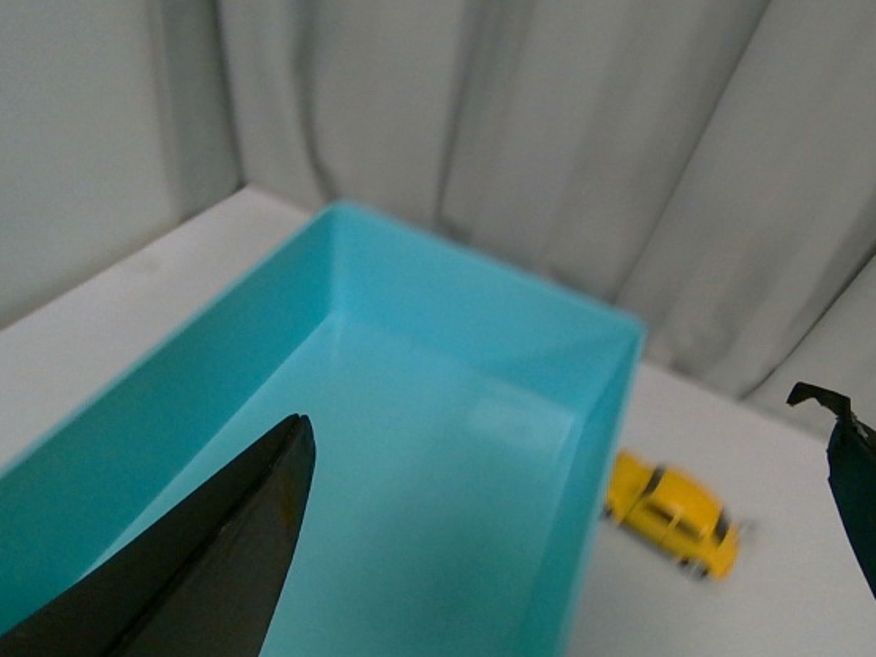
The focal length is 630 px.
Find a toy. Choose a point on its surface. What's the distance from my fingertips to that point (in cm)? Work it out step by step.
Where the fingertips would meet: at (557, 419), depth ≈ 10.2 cm
Toy: at (674, 515), depth ≈ 39.9 cm
Ahead = object depth - fingertip depth = 39.9 - 10.2 = 29.7 cm
Right of the fingertips ≈ 10.0 cm
Down from the fingertips ≈ 12.4 cm
Distance = √(ahead² + right² + down²) = √(29.7² + 10.0² + 12.4²) = 33.7 cm
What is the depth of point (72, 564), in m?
0.311
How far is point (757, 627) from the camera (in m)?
0.391
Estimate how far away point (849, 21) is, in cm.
33.5
